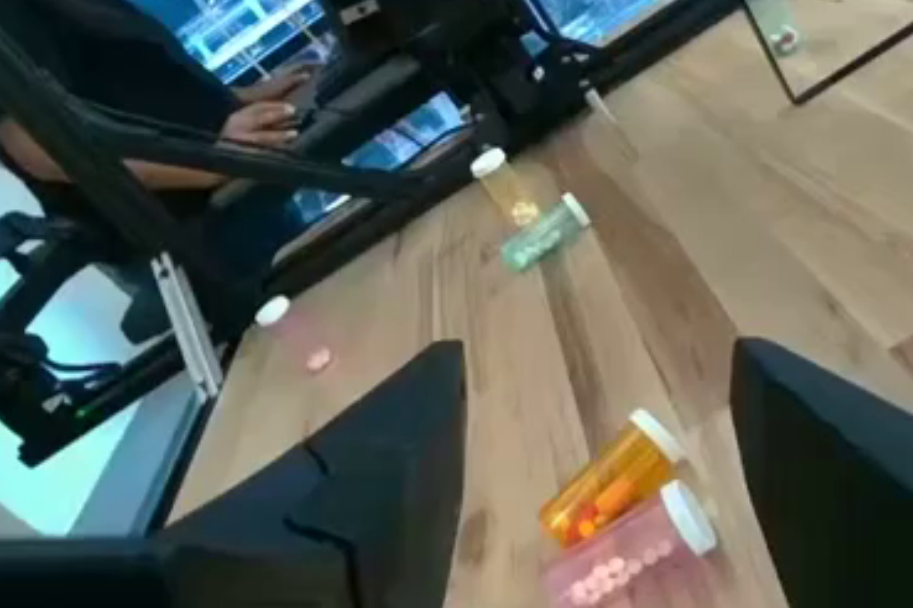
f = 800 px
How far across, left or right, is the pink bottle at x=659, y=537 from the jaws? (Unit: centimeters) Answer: Looks like 3.6 centimeters to the right.
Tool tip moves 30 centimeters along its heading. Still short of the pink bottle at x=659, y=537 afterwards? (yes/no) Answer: No
